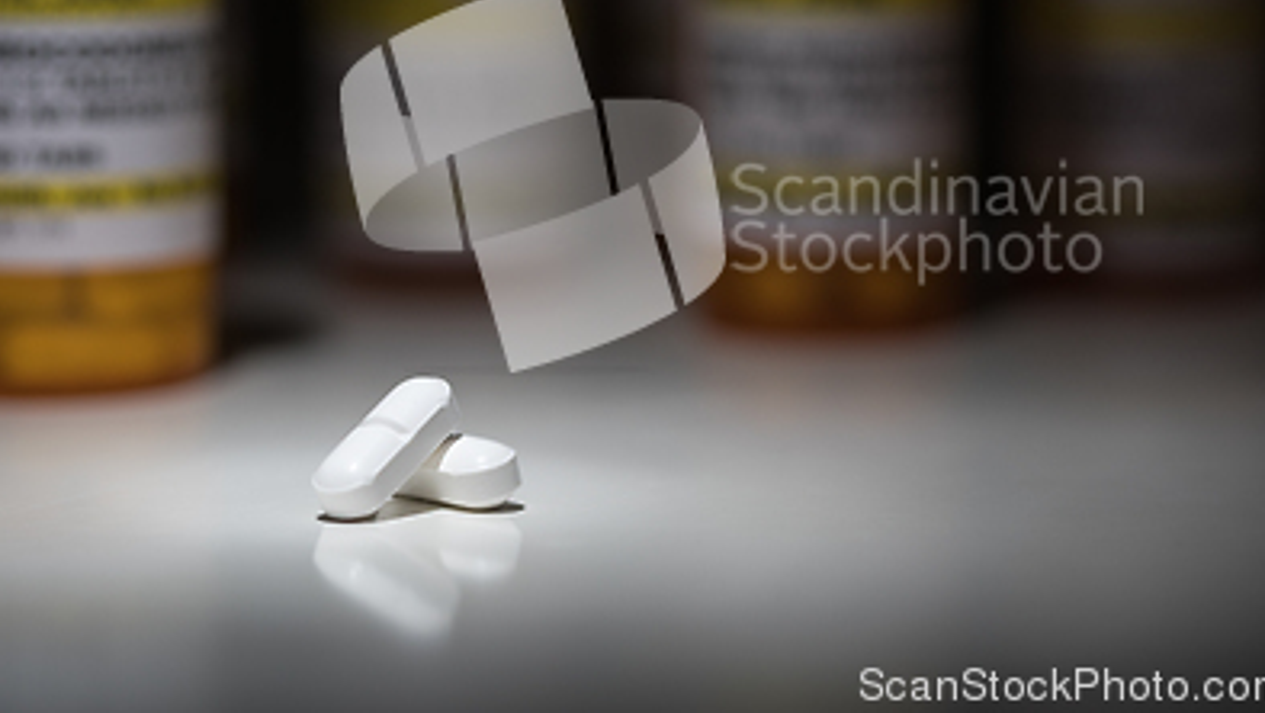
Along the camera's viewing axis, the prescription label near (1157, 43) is 47.4 cm out.
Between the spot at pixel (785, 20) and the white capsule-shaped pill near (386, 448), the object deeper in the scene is the spot at pixel (785, 20).
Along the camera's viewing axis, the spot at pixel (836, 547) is 36.9 cm out.
